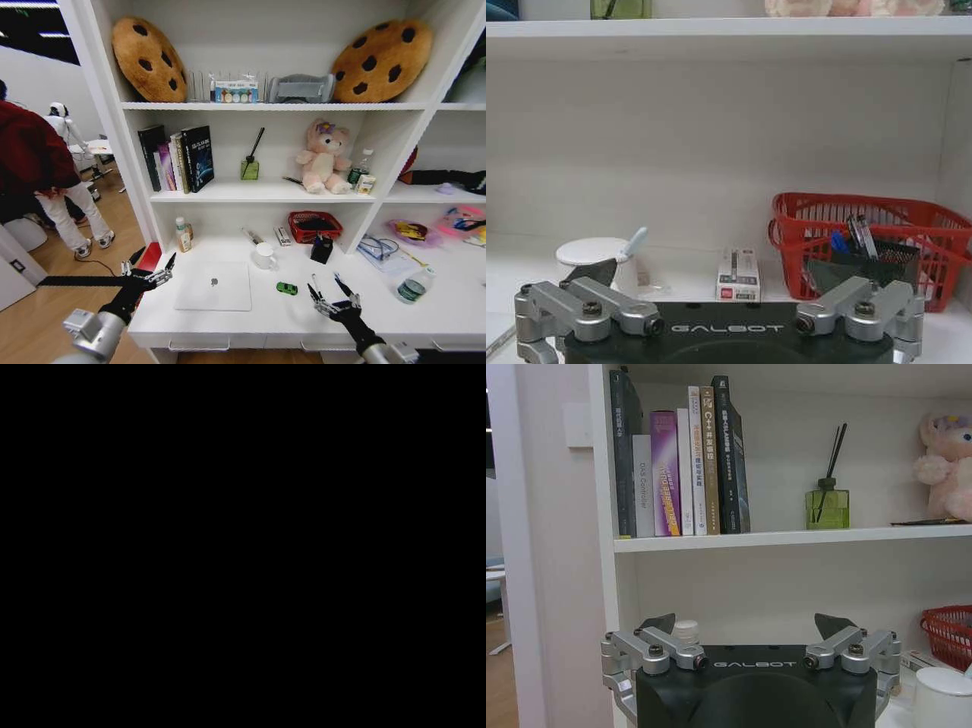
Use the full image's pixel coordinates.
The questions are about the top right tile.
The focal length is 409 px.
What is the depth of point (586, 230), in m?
0.758
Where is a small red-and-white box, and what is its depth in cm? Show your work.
Position in the image: (737, 275)
Edges: (717, 276), (758, 276)
Size in pixels = 758 - 717 = 41 px
Actual size ~ 5.7 cm
Distance = focal length * actual size / size in pixels = 409 * 5.7 / 41 = 56.9 cm
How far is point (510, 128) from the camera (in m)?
0.754
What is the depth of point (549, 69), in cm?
72.2
